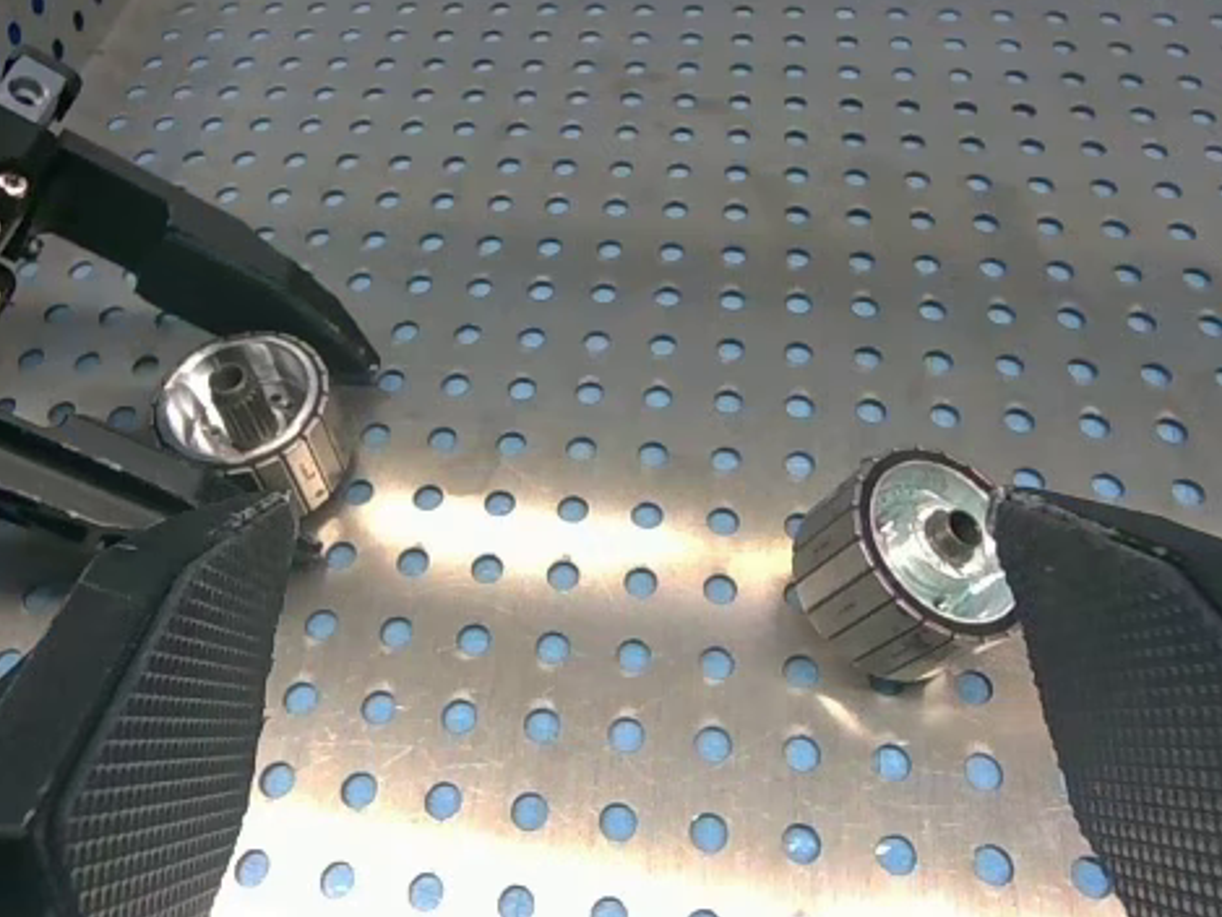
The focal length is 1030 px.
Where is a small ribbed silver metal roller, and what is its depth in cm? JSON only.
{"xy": [897, 577], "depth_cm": 17.5}
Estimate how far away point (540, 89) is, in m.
0.313
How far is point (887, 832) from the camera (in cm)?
17.8
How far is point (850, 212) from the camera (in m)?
0.274
